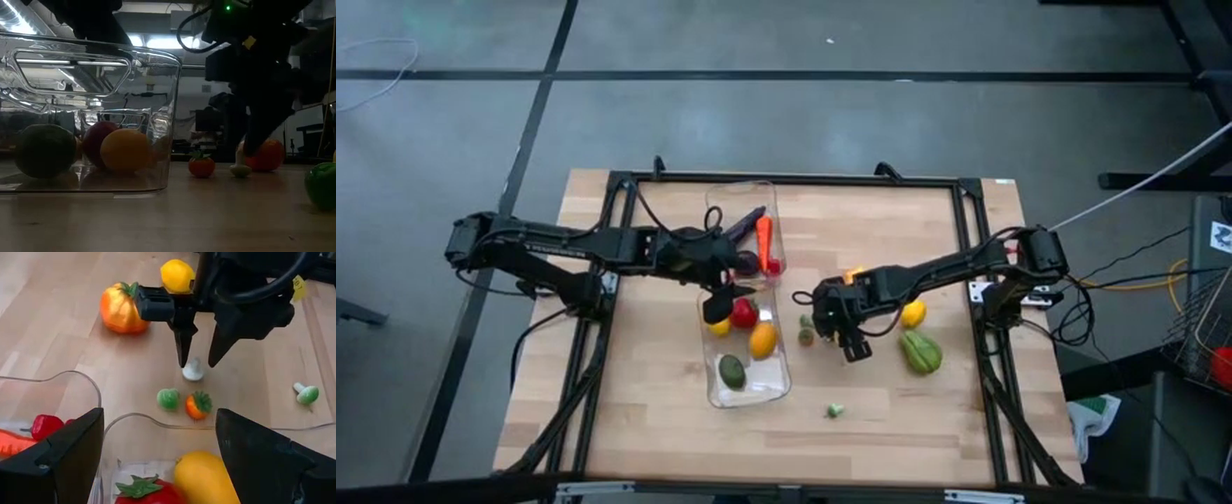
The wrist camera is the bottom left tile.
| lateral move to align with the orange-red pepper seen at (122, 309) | Left 0.036 m. |
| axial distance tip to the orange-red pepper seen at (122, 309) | 0.258 m. |
